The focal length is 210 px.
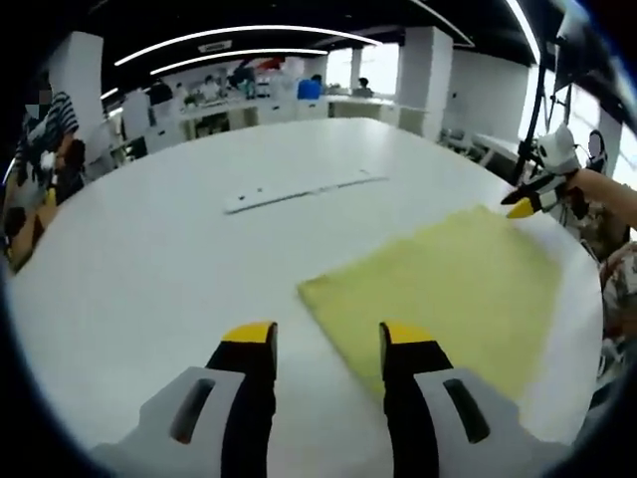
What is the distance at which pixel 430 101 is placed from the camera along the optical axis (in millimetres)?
2906

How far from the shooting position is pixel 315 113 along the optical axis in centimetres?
200.8

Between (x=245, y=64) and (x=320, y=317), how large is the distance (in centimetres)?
651.5

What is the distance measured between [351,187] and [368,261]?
167 mm

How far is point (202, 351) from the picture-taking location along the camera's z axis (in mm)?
132

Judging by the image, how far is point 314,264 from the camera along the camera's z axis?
21.3cm

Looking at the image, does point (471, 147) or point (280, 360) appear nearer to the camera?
point (280, 360)

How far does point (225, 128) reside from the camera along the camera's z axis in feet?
12.25

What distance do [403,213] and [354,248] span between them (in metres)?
0.11

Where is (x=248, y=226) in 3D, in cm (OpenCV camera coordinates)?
(-10.1, -1.1, 25.6)

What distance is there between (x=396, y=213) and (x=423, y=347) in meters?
0.24

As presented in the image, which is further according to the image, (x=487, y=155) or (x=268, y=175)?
(x=487, y=155)

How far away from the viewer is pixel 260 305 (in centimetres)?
17.3

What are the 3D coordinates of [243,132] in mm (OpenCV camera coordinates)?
(-303, -369, 655)

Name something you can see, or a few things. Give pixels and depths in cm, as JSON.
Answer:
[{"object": "big white table", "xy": [149, 259], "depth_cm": 19.8}]

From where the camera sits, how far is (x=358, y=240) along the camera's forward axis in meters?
0.24

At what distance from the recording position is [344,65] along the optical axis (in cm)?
438.6

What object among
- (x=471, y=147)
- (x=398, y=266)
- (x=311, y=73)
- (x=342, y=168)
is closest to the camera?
(x=398, y=266)
